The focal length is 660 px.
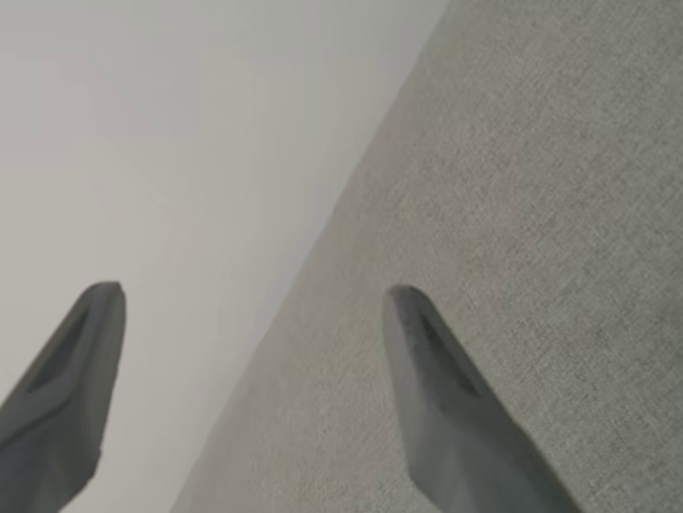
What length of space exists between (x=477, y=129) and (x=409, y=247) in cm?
6.5

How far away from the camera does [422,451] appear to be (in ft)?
0.30

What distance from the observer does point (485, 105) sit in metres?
0.29

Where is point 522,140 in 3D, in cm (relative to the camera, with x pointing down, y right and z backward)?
(-4.4, 6.7, -25.6)

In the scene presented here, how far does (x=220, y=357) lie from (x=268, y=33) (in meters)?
0.35

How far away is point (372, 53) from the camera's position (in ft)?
1.72

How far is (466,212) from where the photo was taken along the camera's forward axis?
0.28 m

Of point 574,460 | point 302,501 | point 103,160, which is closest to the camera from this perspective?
point 574,460

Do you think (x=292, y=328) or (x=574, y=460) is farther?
(x=292, y=328)

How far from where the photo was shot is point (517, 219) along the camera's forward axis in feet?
0.82

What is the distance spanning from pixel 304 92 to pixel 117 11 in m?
0.16

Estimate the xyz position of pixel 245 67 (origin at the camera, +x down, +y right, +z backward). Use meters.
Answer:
(-0.153, -0.077, -0.516)

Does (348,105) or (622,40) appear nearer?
(622,40)

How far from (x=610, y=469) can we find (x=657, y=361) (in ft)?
0.10

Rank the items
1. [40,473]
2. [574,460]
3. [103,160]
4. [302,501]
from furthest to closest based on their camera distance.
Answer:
[103,160] → [302,501] → [574,460] → [40,473]

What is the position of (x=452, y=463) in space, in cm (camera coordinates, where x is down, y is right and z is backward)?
(2.5, 1.3, -8.6)

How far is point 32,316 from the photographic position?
62.1 centimetres

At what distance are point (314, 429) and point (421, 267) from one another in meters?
0.12

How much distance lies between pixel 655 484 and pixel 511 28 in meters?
0.18

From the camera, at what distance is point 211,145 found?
0.55 metres

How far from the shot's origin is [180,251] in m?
0.61

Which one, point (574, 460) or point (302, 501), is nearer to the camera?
point (574, 460)

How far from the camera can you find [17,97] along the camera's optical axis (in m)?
0.49
